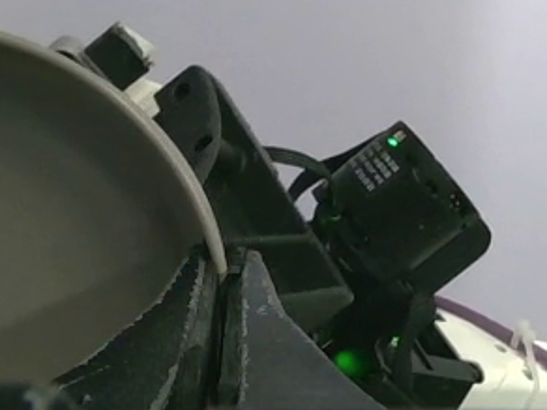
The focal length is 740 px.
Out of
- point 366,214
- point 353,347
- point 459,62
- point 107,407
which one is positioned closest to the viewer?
point 107,407

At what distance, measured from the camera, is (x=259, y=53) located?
2.641 feet

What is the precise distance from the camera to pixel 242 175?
9.78 inches

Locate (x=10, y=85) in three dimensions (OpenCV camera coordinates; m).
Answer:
(-0.052, -0.024, 0.142)

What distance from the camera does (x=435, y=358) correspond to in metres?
0.36

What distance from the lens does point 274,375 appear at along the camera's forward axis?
0.275 ft

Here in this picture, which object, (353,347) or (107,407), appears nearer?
(107,407)

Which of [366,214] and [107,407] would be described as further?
[366,214]

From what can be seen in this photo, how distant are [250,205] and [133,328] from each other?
0.483 feet

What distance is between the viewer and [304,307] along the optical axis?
217 millimetres

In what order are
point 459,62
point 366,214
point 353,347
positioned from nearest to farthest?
point 366,214
point 353,347
point 459,62

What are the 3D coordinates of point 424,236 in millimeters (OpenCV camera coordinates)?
(64, 13, 316)

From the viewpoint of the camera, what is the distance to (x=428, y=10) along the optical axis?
0.78 metres

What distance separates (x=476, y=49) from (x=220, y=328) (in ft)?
2.40

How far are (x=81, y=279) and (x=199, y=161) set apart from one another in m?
0.08

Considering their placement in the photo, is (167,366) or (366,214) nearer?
(167,366)

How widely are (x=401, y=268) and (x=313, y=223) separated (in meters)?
0.04

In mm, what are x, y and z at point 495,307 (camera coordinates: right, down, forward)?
(248, 115, 829)

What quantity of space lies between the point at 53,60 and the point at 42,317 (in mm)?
54

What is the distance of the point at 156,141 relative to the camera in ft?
0.46

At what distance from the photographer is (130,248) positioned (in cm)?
15.1

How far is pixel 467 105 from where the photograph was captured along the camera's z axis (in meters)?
0.79

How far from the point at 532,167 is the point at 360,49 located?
0.23 m
